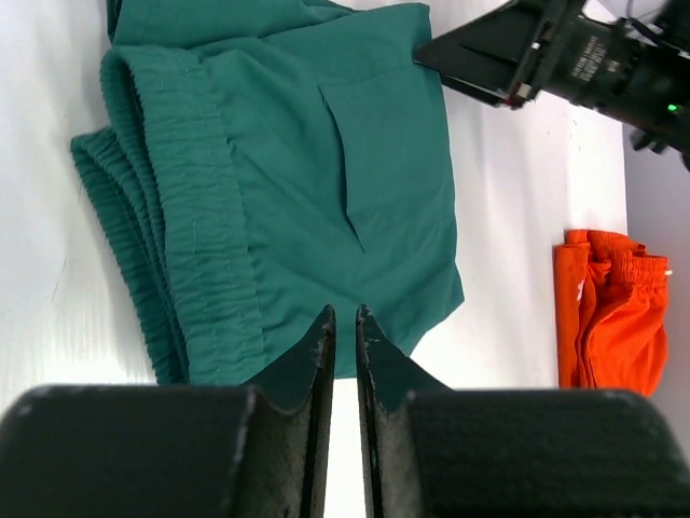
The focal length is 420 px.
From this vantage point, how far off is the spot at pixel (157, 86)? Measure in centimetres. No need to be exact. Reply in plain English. In camera coordinates, the spot at pixel (157, 86) has a depth of 21 centimetres.
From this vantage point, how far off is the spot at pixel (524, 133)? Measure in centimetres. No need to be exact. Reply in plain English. The spot at pixel (524, 133) sits 52 centimetres from the camera.
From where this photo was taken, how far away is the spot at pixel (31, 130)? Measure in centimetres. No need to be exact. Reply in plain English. The depth of the spot at pixel (31, 130) is 22 centimetres.
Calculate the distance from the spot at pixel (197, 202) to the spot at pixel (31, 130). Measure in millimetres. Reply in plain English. Measured in 3D, the distance from the spot at pixel (197, 202) to the spot at pixel (31, 130) is 99 millimetres.
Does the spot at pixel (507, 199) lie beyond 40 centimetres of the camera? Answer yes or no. yes
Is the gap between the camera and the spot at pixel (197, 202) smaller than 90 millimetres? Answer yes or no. no
